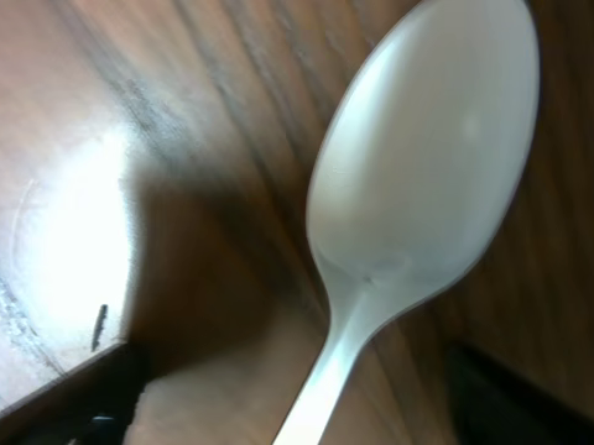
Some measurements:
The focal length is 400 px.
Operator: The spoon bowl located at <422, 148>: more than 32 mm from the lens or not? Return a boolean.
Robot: True
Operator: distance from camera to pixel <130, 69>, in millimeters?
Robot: About 70 mm.
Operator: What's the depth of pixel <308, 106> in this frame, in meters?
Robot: About 0.073 m.
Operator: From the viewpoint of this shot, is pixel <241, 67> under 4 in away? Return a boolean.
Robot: True
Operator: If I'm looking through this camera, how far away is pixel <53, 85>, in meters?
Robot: About 0.070 m.
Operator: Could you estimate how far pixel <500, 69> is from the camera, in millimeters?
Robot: About 71 mm.
